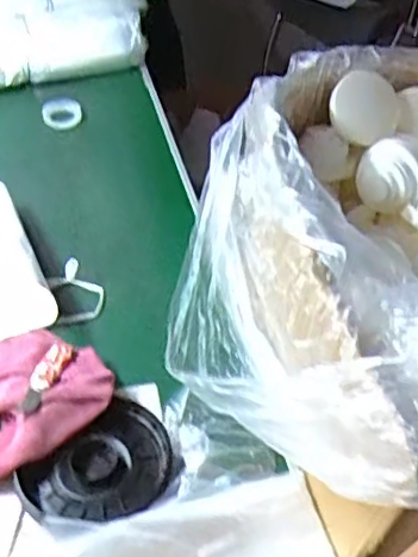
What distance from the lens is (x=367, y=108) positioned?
87.5cm

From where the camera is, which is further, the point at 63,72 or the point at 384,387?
the point at 63,72

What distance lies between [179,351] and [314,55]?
42.0cm

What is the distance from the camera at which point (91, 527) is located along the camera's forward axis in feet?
1.68

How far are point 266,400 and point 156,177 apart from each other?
1.608ft

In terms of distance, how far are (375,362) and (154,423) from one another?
25.4cm

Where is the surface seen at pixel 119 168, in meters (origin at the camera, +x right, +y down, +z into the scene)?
(-0.127, -0.155, 0.993)

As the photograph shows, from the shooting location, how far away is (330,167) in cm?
89.3

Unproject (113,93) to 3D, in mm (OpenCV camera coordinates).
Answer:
(-152, -294, 1130)

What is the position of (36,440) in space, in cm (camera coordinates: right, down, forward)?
(-15.9, 14.9, 61.7)

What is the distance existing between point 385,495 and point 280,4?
2154 millimetres

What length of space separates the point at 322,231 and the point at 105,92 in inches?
24.94

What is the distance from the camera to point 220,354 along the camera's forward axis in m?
0.71

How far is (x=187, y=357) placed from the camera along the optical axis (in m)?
0.69

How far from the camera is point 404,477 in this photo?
1.471ft

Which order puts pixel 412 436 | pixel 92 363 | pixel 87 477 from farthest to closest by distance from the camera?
1. pixel 92 363
2. pixel 87 477
3. pixel 412 436

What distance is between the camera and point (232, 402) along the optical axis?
0.59 m

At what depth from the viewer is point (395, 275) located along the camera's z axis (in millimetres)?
583

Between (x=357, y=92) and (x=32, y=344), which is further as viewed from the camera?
(x=357, y=92)

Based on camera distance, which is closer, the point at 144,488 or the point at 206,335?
the point at 144,488

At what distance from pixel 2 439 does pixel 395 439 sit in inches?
14.51

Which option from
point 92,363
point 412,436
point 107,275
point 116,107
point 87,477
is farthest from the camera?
point 116,107

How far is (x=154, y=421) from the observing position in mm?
661
